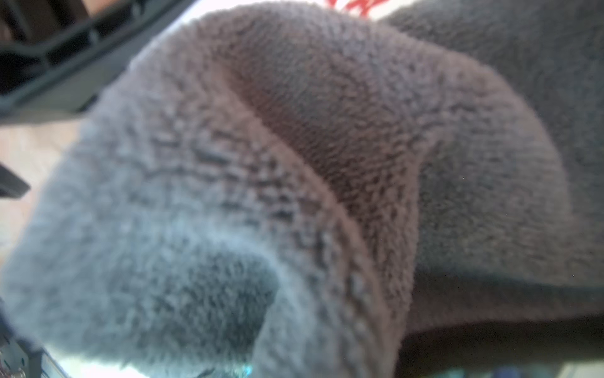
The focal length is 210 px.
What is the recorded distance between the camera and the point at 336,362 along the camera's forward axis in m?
0.05

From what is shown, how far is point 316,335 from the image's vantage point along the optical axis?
5.4 cm

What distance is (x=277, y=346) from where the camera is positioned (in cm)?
5.9

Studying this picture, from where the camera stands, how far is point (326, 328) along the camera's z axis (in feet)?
0.18
